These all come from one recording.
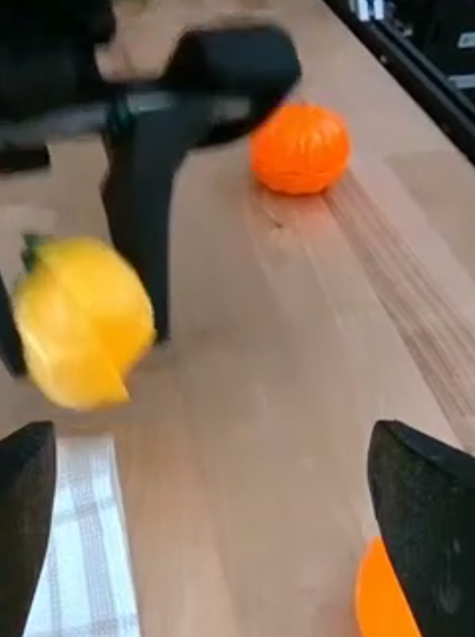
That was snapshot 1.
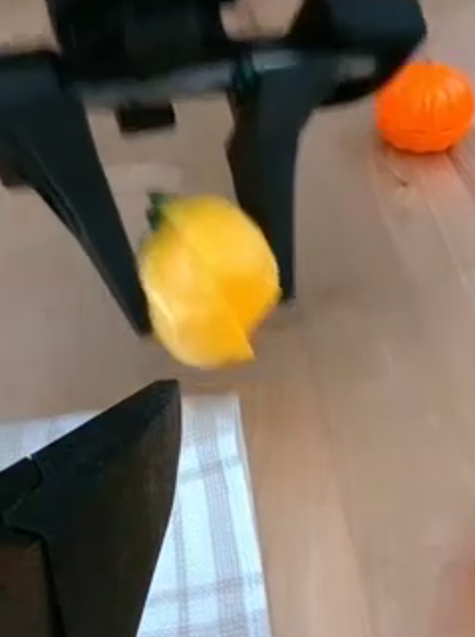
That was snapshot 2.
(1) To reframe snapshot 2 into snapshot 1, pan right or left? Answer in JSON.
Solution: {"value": "right"}
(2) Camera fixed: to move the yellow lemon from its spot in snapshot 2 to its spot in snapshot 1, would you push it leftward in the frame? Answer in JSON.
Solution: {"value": "yes"}
